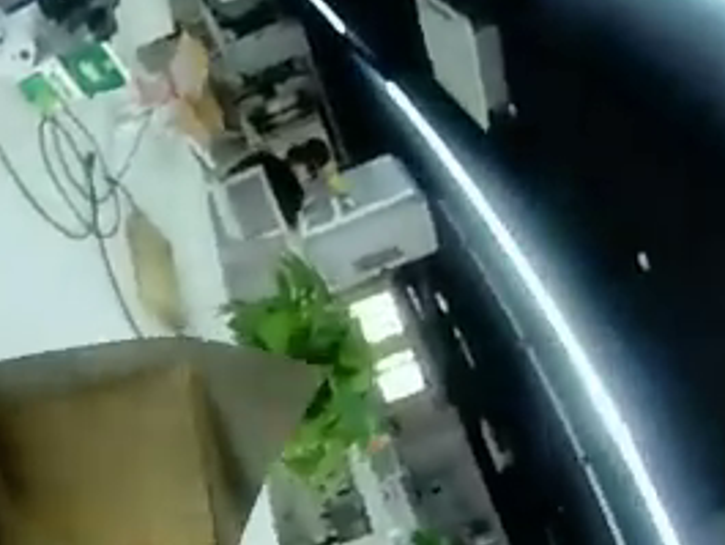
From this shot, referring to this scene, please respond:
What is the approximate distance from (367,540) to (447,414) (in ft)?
10.071

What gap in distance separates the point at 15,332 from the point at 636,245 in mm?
3276

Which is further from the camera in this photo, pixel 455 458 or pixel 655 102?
pixel 455 458

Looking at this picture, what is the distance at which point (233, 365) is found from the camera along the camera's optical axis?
0.118 m

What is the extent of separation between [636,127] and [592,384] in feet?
6.093

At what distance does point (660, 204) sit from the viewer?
2780mm

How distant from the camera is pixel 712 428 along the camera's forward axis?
284.3cm

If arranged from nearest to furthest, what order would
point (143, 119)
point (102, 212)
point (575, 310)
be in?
point (102, 212), point (143, 119), point (575, 310)

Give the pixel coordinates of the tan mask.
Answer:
[83, 458]

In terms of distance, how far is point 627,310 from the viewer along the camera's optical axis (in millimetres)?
3433

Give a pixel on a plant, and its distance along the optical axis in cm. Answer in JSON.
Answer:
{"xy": [318, 335], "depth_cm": 86.0}

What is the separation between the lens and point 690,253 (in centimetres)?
266.8

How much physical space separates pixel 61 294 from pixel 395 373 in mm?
5525

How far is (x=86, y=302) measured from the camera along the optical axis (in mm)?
672

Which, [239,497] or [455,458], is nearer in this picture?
[239,497]

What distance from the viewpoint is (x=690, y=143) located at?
2383 mm

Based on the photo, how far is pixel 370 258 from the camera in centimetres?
571.2

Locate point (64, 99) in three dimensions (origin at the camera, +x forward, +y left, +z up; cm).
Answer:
(71.6, 41.2, 25.0)

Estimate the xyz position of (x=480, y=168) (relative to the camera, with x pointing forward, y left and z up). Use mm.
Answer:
(4611, -972, 834)
